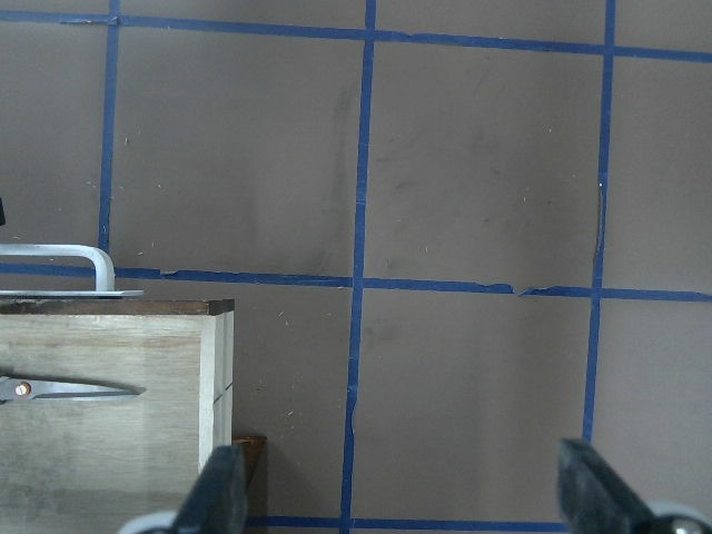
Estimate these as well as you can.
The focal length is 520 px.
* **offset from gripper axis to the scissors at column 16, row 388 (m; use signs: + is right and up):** [-0.25, -0.05]
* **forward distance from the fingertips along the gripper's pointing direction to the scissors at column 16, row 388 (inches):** 7
